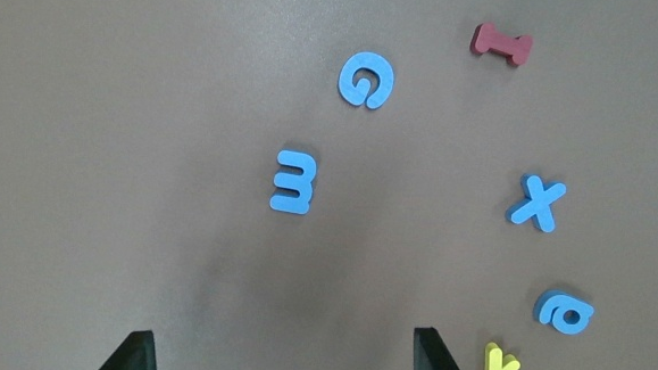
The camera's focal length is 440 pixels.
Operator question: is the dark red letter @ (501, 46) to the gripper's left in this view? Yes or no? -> No.
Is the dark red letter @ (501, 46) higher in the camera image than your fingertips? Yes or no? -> Yes.
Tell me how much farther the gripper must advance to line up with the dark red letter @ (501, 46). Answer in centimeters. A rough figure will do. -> 10cm.
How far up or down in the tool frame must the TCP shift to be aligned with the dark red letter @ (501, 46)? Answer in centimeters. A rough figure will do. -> Up: 12cm.
